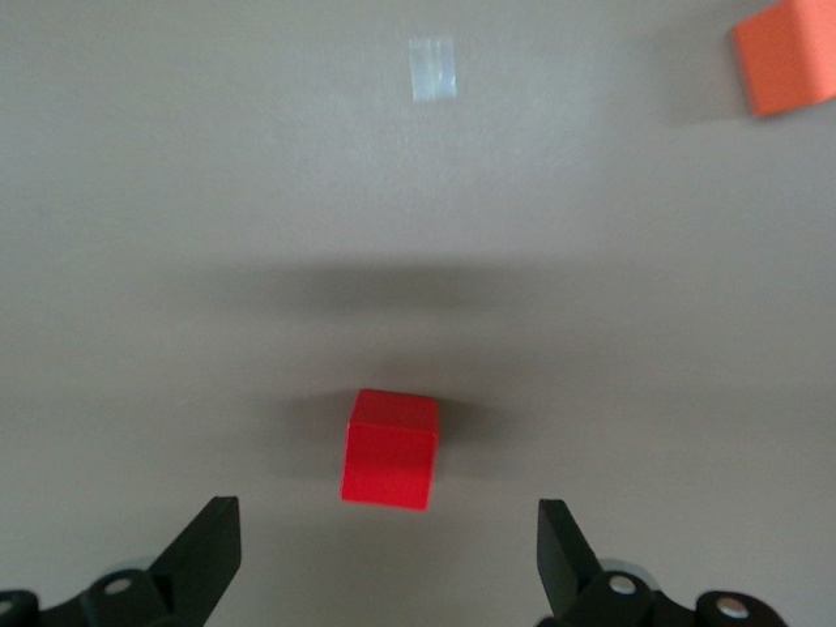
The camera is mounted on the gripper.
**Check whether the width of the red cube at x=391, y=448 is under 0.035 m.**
Nope.

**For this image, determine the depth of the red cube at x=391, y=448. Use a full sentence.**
Looking through the camera, the red cube at x=391, y=448 is about 277 mm away.

